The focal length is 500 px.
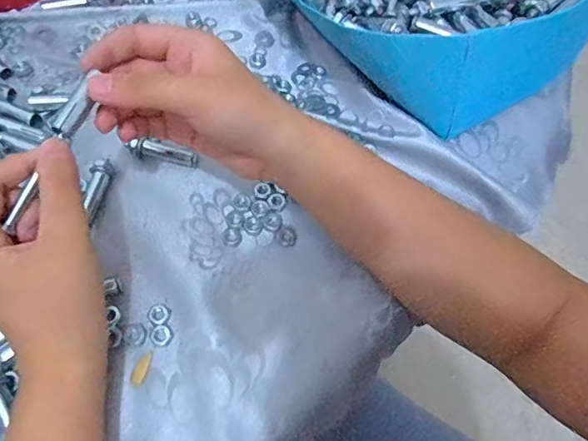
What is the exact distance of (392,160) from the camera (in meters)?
0.397

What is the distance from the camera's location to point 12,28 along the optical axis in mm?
426

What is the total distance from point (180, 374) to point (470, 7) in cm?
33.4

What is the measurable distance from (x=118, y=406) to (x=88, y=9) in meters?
0.340

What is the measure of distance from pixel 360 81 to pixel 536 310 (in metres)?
0.229

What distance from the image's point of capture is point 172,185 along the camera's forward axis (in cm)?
37.1

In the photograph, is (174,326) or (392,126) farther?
(392,126)

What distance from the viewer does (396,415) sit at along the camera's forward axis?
0.510m

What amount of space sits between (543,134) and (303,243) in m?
0.244

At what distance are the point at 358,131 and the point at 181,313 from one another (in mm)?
195

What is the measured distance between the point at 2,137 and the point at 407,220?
30.2 centimetres

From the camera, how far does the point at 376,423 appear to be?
50.6 centimetres

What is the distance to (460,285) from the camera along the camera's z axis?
12.06 inches

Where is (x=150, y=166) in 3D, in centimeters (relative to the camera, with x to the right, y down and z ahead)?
(-10.9, -4.1, 37.7)

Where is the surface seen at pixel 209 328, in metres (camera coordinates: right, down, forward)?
(-0.055, 0.071, 0.325)

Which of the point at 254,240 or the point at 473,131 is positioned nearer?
the point at 254,240

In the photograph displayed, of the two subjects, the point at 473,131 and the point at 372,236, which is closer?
the point at 372,236

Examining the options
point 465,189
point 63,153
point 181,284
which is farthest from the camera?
point 465,189

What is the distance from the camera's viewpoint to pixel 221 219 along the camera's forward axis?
14.24 inches

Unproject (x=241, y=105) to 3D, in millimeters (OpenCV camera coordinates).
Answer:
(-29, -63, 271)

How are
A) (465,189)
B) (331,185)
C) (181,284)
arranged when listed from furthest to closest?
(465,189)
(181,284)
(331,185)

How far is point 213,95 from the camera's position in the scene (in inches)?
10.45

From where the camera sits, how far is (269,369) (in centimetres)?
31.7
